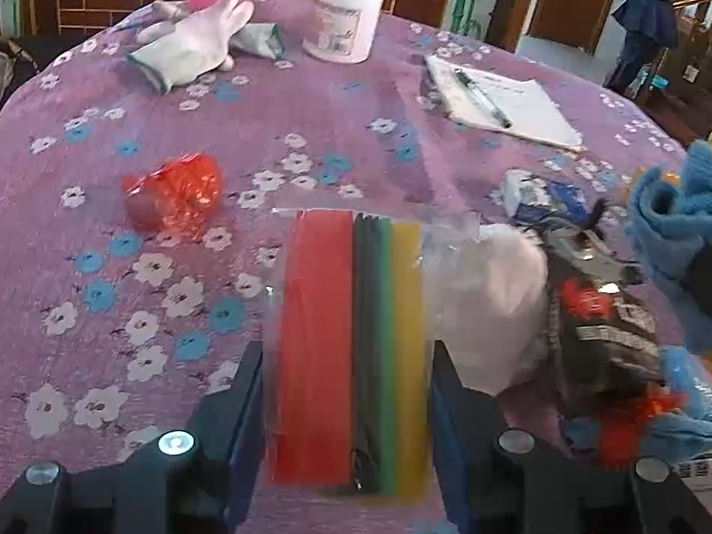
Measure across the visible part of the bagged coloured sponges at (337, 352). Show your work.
Real span ≈ 4.1 cm
Endpoints: (269, 352), (429, 354)
Span in the image = sqrt((429 - 269)^2 + (354 - 352)^2) = 160 px
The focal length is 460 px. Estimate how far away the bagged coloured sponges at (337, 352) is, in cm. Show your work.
Depth = focal length * real span / span in the image = 460 * 4.1 / 160 = 11.8 cm
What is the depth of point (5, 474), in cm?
13.8
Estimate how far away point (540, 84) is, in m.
0.648
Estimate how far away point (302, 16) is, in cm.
58.7
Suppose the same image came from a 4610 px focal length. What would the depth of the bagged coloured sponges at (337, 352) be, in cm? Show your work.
Depth = focal length * real span / span in the image = 4610 * 4.1 / 160 = 118.1 cm
